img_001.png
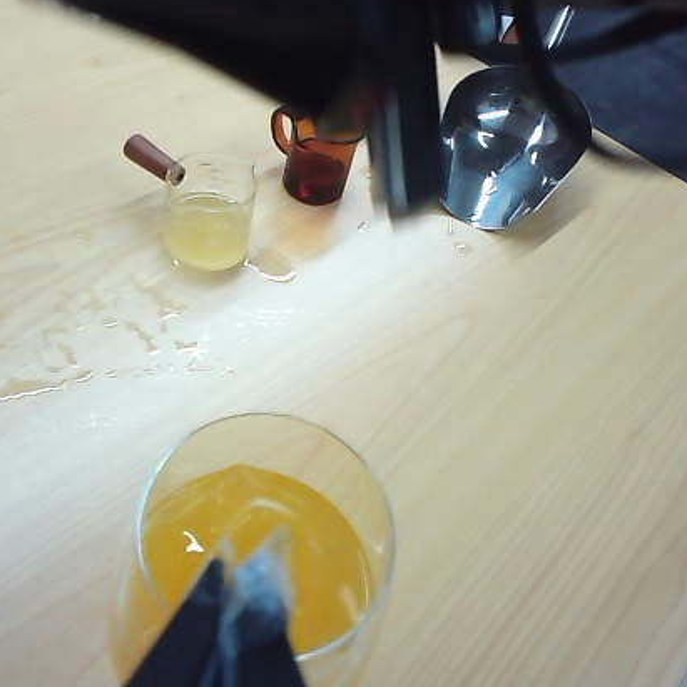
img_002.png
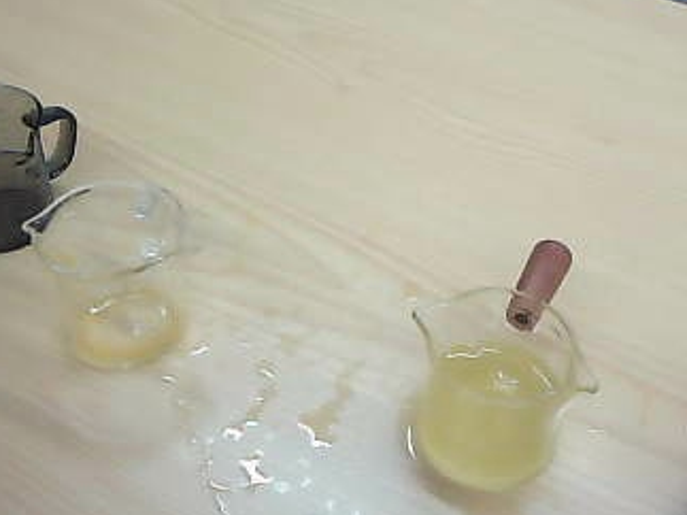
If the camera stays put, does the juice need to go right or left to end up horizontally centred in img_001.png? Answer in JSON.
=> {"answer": "right"}
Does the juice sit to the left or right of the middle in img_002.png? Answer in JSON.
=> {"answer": "right"}
